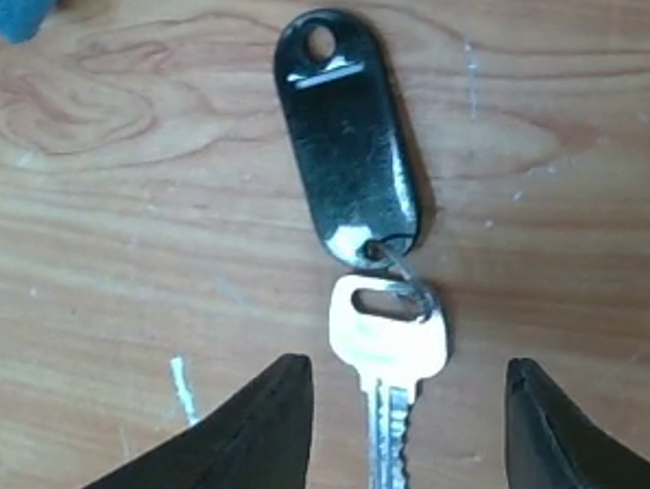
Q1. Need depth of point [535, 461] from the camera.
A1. about 9.7 cm

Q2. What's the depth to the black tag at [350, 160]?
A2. about 15.9 cm

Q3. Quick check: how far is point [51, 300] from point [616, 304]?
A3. about 13.3 cm

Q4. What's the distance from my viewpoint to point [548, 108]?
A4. about 14.3 cm

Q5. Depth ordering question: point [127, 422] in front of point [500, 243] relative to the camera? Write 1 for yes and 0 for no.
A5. 0

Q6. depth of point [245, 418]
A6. about 11.3 cm

